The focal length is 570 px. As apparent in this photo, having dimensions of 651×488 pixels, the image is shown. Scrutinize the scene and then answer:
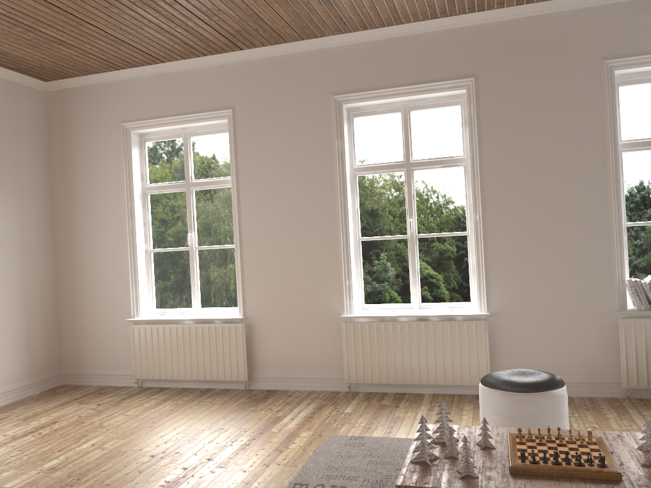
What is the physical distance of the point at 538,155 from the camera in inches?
177

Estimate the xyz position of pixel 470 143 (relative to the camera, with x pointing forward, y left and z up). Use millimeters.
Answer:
(4669, -1198, 830)

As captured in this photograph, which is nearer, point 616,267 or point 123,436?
point 123,436

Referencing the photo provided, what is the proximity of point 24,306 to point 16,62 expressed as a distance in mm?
2265

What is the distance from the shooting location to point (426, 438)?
8.43 ft

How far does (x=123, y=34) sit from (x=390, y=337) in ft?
10.9

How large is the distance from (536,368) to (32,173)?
5.01 meters

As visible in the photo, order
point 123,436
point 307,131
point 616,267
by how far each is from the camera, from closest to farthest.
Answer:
point 123,436, point 616,267, point 307,131

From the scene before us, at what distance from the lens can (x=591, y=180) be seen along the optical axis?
4.39m

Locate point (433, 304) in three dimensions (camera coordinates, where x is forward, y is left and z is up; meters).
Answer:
(4.94, -0.94, -0.53)

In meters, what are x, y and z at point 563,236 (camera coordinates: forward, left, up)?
(4.46, -1.87, 0.06)

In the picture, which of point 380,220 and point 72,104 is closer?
point 380,220

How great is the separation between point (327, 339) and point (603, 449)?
2804 mm

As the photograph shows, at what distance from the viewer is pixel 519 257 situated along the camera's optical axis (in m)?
4.55

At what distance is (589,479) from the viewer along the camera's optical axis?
7.48 ft

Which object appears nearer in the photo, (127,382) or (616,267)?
(616,267)

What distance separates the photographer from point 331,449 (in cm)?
357

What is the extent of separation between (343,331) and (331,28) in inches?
101

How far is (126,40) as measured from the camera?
4742 millimetres

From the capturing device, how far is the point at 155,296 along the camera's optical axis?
5751 millimetres

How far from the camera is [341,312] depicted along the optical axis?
499 cm

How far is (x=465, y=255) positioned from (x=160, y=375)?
307cm

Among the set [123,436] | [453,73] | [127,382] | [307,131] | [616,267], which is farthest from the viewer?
[127,382]
